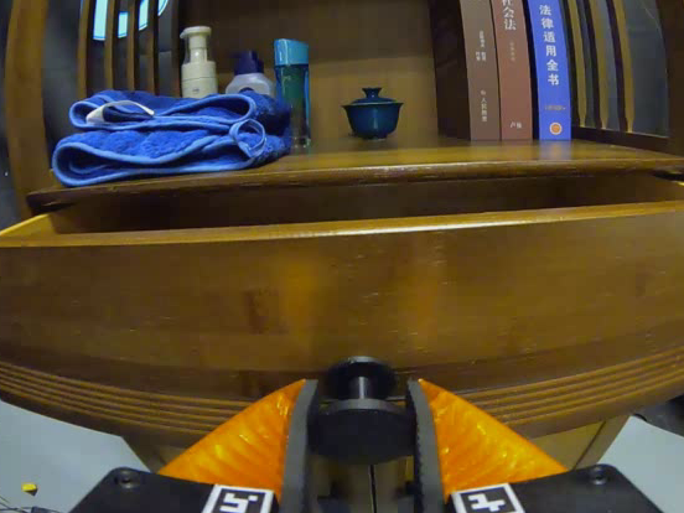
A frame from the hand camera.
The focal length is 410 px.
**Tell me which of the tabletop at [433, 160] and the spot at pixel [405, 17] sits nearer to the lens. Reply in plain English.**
Closer: the tabletop at [433, 160]

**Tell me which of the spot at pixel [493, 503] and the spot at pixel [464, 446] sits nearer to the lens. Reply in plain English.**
Closer: the spot at pixel [493, 503]

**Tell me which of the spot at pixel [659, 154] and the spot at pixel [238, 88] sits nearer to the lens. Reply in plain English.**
Closer: the spot at pixel [659, 154]

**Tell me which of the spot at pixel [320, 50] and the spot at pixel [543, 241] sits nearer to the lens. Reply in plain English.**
Closer: the spot at pixel [543, 241]

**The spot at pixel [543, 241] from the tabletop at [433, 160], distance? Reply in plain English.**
Approximately 13.4 cm.

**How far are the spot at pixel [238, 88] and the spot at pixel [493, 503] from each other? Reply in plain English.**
50.2 cm

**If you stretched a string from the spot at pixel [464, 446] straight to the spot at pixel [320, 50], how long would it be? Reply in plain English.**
About 58.3 cm apart.

